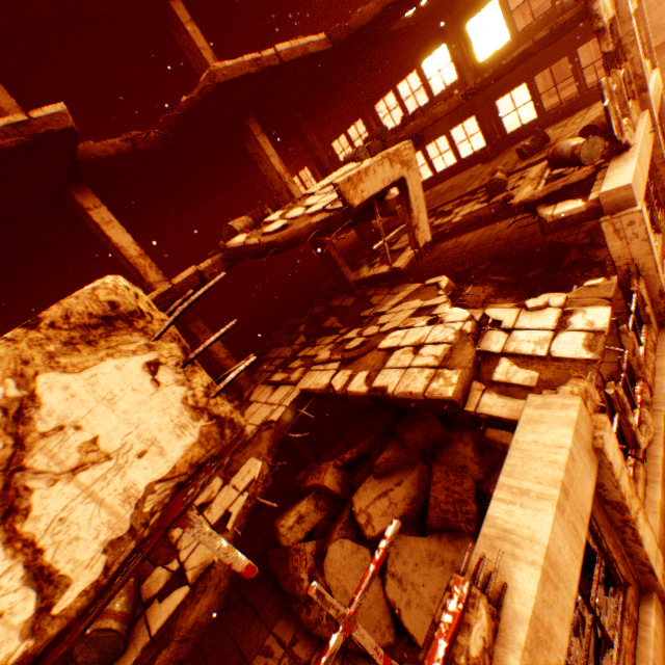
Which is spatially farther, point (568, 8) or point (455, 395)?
point (568, 8)

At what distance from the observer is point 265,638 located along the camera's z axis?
616 cm

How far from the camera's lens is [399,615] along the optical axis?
189 inches

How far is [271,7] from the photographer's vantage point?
11258 mm

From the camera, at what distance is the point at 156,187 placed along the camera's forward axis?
9.98 m

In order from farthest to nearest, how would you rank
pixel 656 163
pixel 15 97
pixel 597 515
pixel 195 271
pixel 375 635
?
pixel 656 163 → pixel 15 97 → pixel 195 271 → pixel 375 635 → pixel 597 515

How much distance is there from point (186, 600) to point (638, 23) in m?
18.4

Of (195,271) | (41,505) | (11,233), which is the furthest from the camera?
(11,233)

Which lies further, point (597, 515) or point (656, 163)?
point (656, 163)

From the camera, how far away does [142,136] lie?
7.23 metres

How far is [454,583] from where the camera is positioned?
2.02 metres

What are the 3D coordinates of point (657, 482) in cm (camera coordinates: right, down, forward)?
(458, 212, 469)

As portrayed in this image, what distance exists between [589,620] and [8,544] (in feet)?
15.0

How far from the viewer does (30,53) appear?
7309mm

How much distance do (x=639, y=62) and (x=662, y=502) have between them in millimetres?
9709

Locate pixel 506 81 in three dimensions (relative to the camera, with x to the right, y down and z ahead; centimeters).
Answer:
(696, -1003, 1330)

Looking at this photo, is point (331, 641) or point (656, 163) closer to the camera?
point (331, 641)

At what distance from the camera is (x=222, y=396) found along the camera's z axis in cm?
123

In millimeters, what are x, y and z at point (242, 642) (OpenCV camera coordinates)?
(-1717, 5925, 6352)

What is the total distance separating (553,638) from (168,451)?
2.82 m

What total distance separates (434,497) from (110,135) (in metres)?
15.3

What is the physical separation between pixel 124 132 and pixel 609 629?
17.5 meters

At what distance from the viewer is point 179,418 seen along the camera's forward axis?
1079mm
